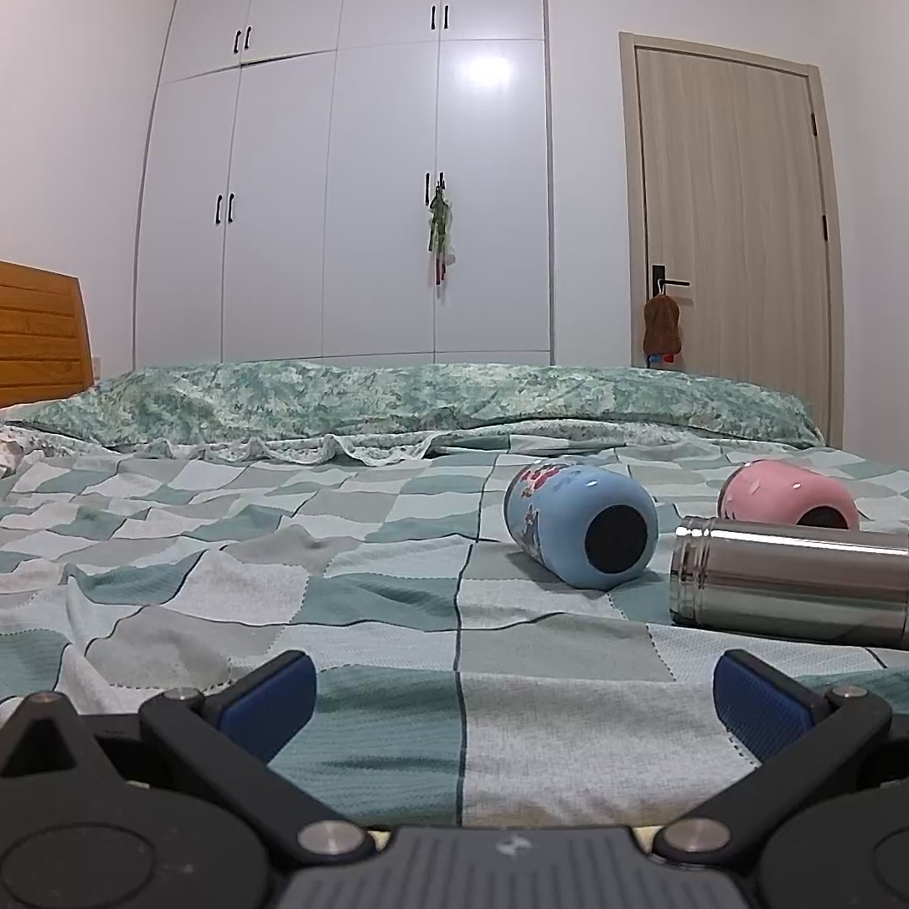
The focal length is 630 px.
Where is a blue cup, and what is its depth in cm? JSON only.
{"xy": [583, 525], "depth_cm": 39.3}
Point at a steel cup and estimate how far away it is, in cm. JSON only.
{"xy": [805, 584], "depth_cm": 29.6}
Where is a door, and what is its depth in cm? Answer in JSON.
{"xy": [738, 219], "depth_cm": 221.5}
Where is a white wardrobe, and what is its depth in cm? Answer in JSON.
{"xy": [353, 178], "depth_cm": 212.5}
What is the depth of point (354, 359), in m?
2.26
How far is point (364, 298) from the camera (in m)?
2.22
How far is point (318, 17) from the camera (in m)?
1.97
